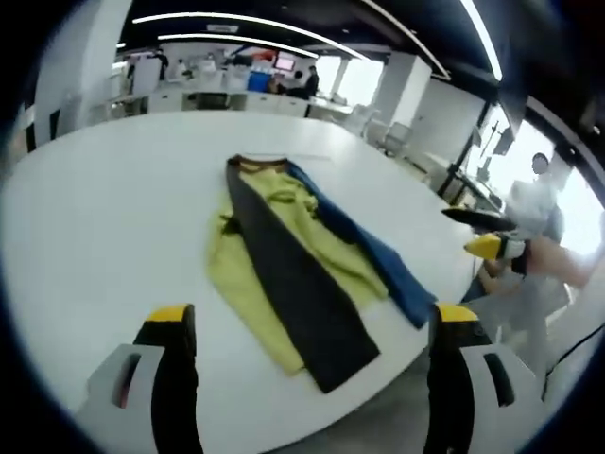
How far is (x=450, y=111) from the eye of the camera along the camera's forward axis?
343.3 cm

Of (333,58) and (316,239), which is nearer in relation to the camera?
(316,239)

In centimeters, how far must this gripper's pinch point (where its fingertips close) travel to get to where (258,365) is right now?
11.0

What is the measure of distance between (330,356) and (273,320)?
75mm

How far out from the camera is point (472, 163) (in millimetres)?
774

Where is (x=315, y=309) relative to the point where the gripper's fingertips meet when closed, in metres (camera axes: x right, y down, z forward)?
(0.008, 0.054, 0.098)

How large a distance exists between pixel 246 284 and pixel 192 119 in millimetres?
805

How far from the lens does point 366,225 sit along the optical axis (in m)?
0.402

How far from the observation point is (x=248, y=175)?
412mm

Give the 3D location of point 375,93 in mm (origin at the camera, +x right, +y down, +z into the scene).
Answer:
(1957, -3856, 4906)

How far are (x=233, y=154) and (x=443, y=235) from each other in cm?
62.8

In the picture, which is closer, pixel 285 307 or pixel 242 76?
pixel 285 307

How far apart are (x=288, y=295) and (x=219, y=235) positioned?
0.409ft

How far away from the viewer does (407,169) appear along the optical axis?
13.597 ft

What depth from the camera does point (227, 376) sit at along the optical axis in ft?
0.450

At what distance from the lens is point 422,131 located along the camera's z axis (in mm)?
4226

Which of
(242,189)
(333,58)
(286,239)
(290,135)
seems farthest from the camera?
(333,58)

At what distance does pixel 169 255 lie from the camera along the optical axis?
0.713 feet

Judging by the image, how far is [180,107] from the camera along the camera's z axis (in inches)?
62.56

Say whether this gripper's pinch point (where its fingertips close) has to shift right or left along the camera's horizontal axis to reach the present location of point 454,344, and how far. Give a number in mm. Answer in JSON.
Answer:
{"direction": "right", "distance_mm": 66}

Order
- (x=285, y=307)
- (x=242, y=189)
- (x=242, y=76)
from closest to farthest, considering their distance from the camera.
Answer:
(x=285, y=307)
(x=242, y=189)
(x=242, y=76)

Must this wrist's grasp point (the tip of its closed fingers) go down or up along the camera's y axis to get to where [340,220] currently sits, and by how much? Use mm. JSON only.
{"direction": "up", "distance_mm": 52}

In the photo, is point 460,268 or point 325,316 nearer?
point 325,316

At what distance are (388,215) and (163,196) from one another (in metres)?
0.494

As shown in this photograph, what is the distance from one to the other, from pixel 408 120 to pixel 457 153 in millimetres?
1409

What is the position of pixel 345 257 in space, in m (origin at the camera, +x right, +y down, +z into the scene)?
(0.054, 0.055, 0.304)

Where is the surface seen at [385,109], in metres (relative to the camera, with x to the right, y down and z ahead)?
(1.632, -2.457, 3.679)
